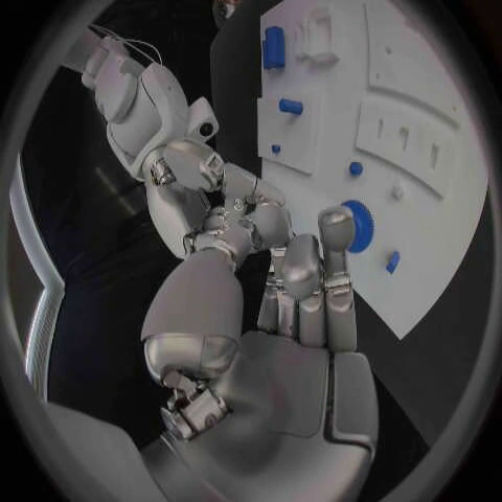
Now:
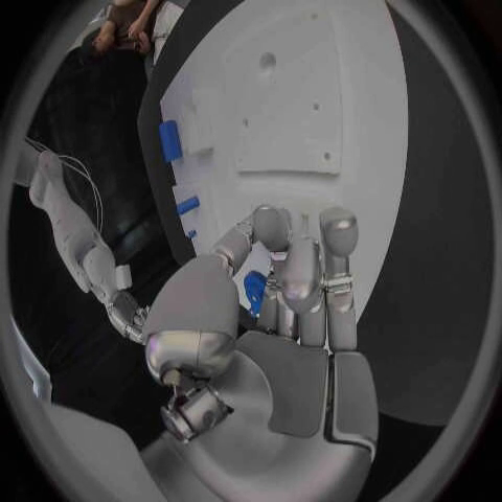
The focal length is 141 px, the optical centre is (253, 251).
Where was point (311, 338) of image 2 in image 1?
moved
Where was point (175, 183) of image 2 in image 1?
[260, 95]
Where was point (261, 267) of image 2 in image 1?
[368, 197]
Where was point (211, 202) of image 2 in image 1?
[320, 113]
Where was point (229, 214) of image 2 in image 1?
[343, 129]
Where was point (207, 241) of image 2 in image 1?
[297, 157]
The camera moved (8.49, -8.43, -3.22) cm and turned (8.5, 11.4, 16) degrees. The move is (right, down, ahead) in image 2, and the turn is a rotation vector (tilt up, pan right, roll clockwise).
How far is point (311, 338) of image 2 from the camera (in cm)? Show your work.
Match in image 1: it moved, so can't triangulate
Depth ≈ 8.0 cm
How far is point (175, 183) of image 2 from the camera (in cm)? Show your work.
Match in image 1: (260, 95)
Lens distortion: too large to triangulate
Depth ≈ 29.3 cm
